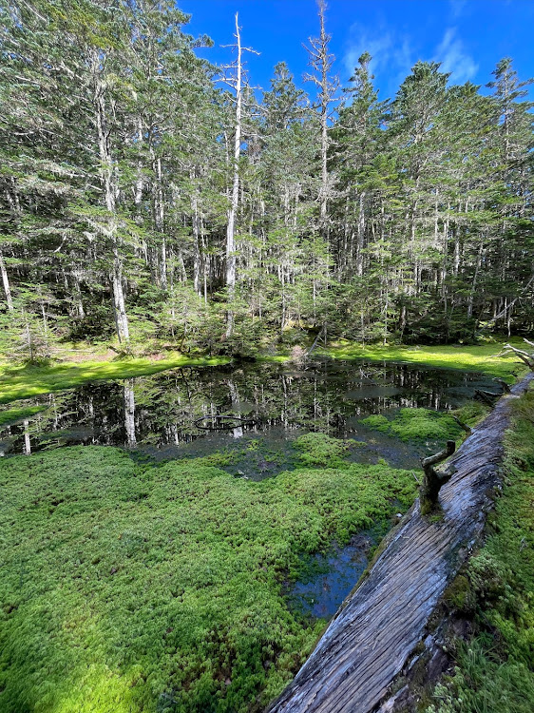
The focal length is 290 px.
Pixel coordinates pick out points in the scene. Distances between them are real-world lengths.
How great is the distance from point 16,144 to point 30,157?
4104mm

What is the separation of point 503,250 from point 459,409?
2113 centimetres

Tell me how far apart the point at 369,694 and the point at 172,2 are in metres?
32.8

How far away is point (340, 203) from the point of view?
2573cm

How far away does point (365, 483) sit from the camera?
5051 millimetres

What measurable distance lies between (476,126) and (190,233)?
26.2 m

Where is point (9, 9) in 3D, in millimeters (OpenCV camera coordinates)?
(-15248, -20528, 17047)

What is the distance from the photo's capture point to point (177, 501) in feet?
15.3

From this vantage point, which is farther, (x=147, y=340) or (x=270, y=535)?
(x=147, y=340)

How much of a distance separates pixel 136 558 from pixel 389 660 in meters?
3.14

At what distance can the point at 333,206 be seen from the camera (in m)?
27.2

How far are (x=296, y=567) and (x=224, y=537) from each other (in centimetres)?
101

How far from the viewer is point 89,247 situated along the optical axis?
20.6 m

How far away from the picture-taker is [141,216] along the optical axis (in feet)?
69.8

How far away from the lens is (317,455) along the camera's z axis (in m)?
6.18

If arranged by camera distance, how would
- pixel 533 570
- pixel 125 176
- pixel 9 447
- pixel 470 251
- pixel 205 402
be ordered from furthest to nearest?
pixel 470 251, pixel 125 176, pixel 205 402, pixel 9 447, pixel 533 570

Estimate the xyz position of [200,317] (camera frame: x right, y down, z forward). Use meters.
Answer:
(-4.05, -2.42, 17.67)

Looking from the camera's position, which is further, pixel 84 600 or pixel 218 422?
pixel 218 422

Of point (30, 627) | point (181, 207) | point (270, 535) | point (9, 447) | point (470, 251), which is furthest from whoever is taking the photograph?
point (470, 251)

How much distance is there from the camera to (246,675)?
2.31 meters

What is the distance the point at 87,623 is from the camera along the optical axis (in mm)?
2697

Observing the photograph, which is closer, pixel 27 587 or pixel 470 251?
pixel 27 587

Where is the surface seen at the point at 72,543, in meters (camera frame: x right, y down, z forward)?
(-2.51, 2.41, 3.73)
